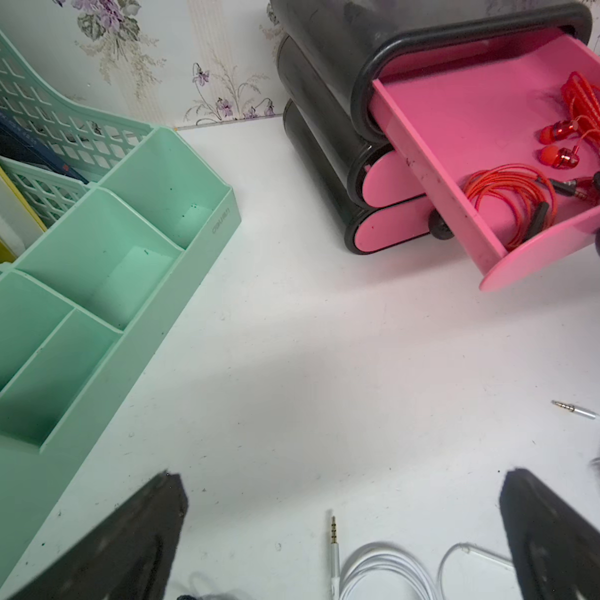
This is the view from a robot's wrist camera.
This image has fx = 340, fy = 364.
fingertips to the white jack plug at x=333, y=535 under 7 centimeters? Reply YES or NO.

NO

